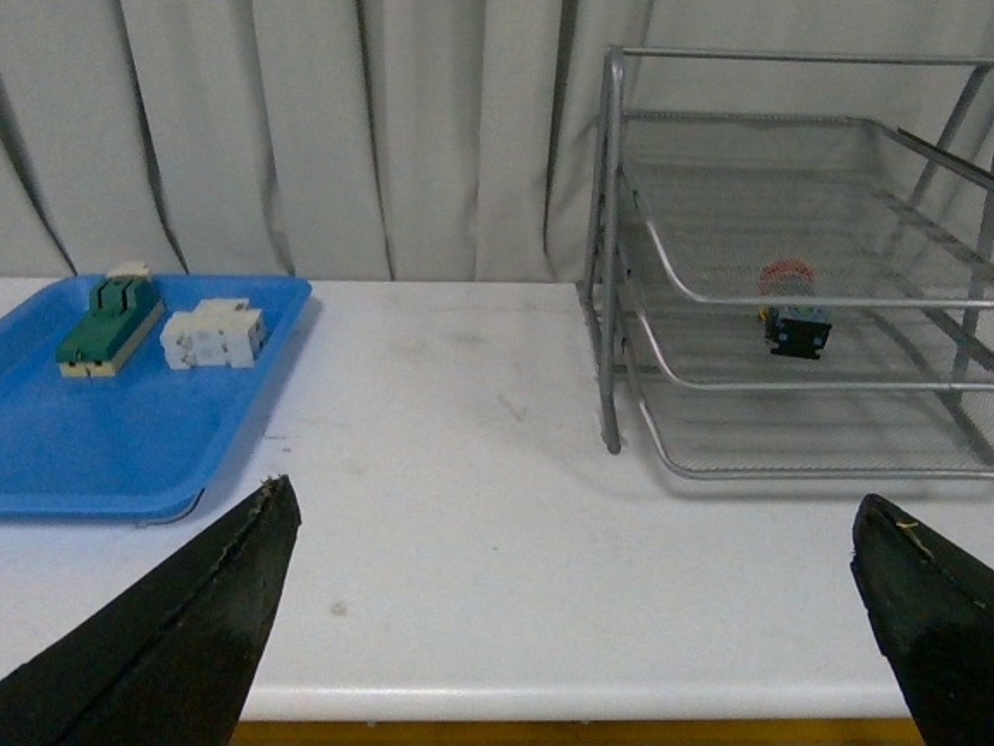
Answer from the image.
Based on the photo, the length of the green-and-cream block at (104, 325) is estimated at 11.8 centimetres.
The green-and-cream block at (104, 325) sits 60.6 centimetres from the camera.
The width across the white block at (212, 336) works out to 8.6 centimetres.
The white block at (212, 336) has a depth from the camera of 58.5 centimetres.
